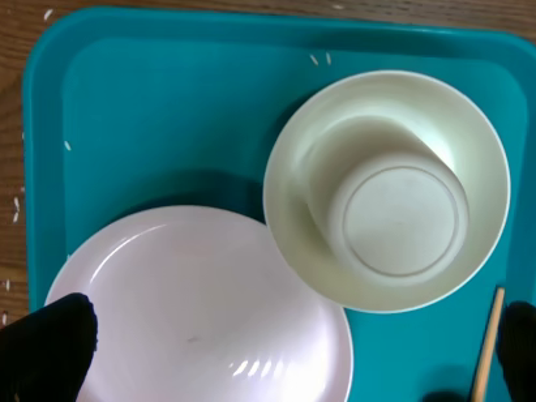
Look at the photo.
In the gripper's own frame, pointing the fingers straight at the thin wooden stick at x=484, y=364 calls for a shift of 4.7 inches right and 6.2 inches down.
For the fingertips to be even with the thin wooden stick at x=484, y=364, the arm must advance 4.5 inches.
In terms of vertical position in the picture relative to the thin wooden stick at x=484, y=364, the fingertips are further up.
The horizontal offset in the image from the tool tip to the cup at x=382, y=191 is 1.3 inches right.
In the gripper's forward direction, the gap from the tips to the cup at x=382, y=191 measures 2.8 inches.
